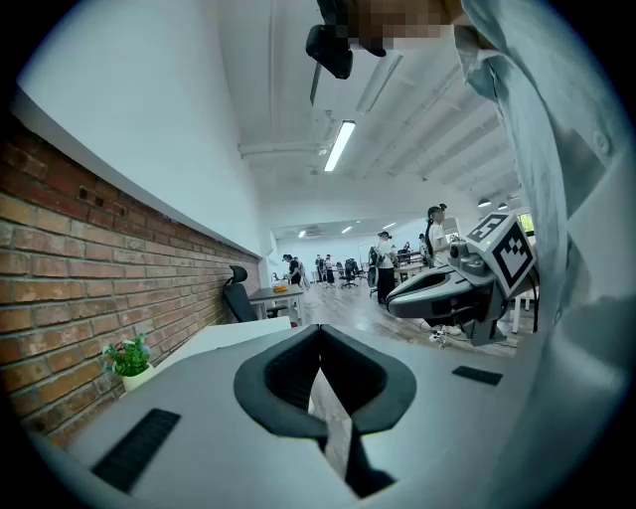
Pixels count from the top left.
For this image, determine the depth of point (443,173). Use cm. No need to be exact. 373 cm.
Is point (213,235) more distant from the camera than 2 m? No.
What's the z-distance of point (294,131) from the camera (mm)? 2172 mm.
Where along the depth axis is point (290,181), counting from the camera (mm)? 3653 mm.
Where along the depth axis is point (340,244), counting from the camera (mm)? 5351 mm.
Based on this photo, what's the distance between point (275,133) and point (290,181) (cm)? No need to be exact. 153 cm.
